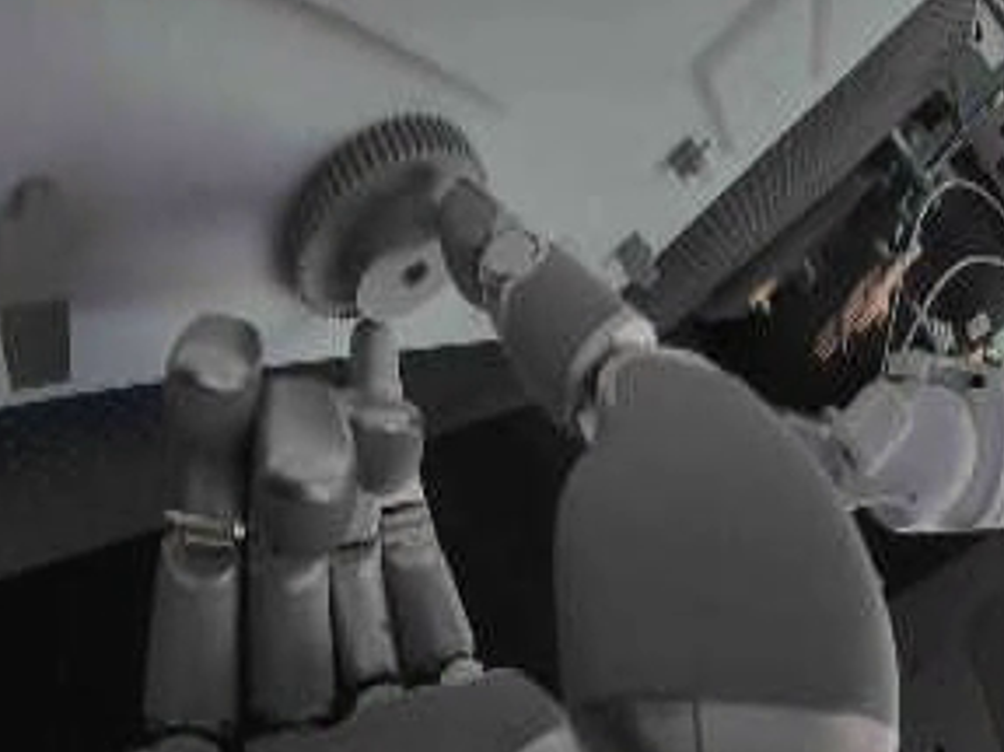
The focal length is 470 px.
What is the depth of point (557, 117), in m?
0.143
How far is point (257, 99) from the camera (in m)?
0.083
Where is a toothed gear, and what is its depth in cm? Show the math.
Pixel: (358, 232)
Edge pixels: (338, 316), (420, 115)
Apparent size = sqrt((420 - 338)**2 + (316 - 115)**2) = 217 px
Real size ~ 5.7 cm
Depth = focal length * real size / apparent size = 470 * 5.7 / 217 = 12.3 cm
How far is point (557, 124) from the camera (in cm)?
14.7
